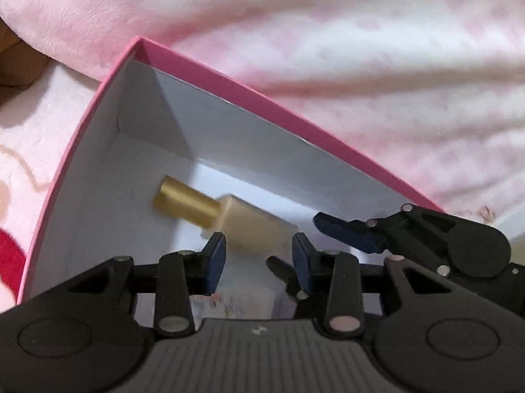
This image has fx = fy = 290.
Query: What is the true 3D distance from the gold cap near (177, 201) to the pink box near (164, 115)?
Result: ~5.7 centimetres
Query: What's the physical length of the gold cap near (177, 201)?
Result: ~4.3 centimetres
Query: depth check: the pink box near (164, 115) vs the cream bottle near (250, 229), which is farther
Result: the cream bottle
